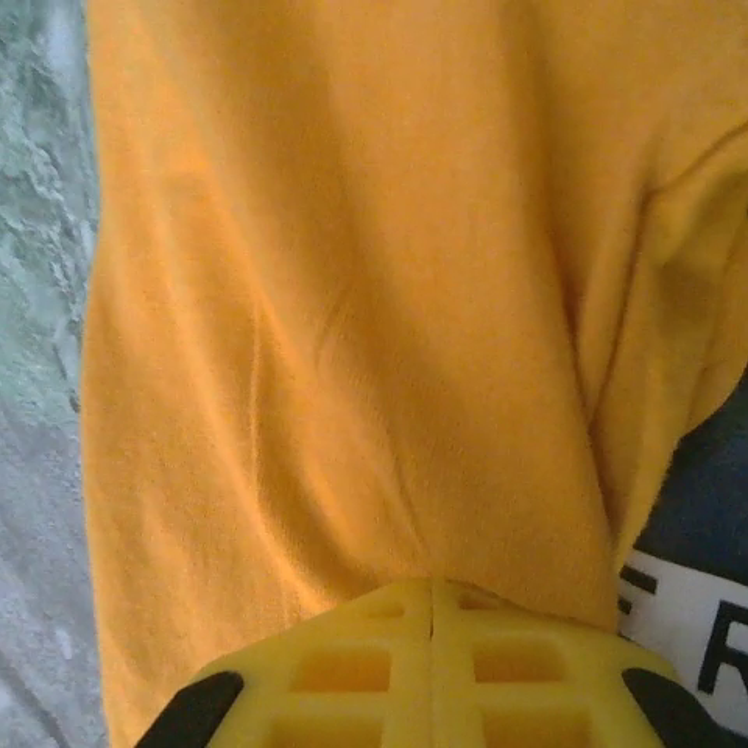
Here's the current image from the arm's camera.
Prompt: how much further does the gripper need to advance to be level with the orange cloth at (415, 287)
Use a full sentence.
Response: The fingertips would draw even with the orange cloth at (415, 287) after a forward move of 1 centimetre.

